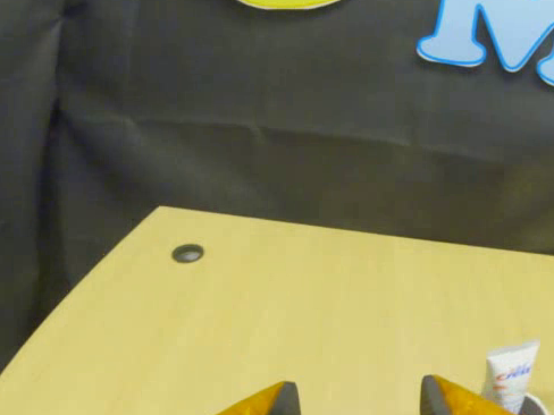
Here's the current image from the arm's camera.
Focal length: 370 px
<question>I want to know how far the toothpaste at (513, 375) is from the camera.</question>
<answer>22.3 centimetres</answer>
<question>From where this photo was taken, how far away is the surface at (194, 53)?</question>
<answer>72.5 centimetres</answer>
<question>The surface at (93, 254) is further than the surface at (90, 128) by how much?</question>
<answer>15.4 centimetres</answer>
<question>Along the viewing direction, how far away is the surface at (540, 78)?</question>
<answer>53.0 centimetres</answer>
<question>Let me know how far beyond the surface at (162, 414) the surface at (452, 76) sits along the viewing direction.</question>
<answer>26.2 centimetres</answer>
